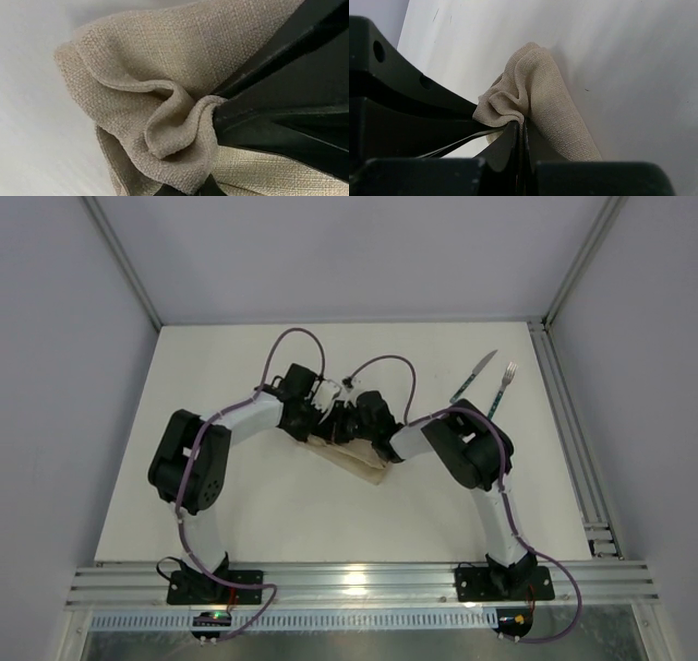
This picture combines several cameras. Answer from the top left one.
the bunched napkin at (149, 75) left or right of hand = left
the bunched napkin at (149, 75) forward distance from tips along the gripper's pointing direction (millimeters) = 11
